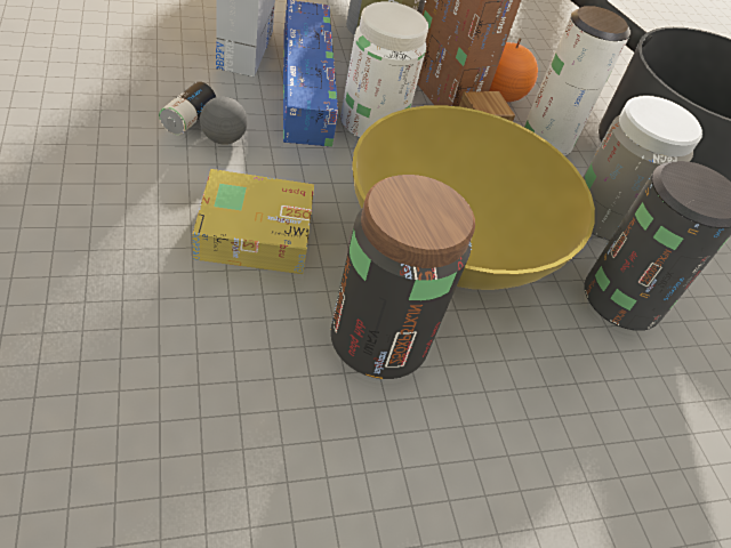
> Straight-line distance, the can at (x=577, y=75) to the battery at (x=185, y=109)?
about 34.1 cm
> Estimate how far from the lens the can at (x=577, y=75) is.
about 59.1 cm
> Report the depth value at the point at (x=605, y=194).
about 56.1 cm
> What's the range from the camera to the pot at (x=719, y=89)?
about 72.2 cm
> Assess if the point at (x=91, y=33) is at a larger distance from the camera than the battery at (x=185, y=109).
yes
> Which one is less deep in the scene, the point at (x=345, y=53) or the ball at (x=223, y=120)?
the ball at (x=223, y=120)
> Is the point at (x=231, y=48) nearer to the point the photo was taken from than the point at (x=672, y=301)?
no
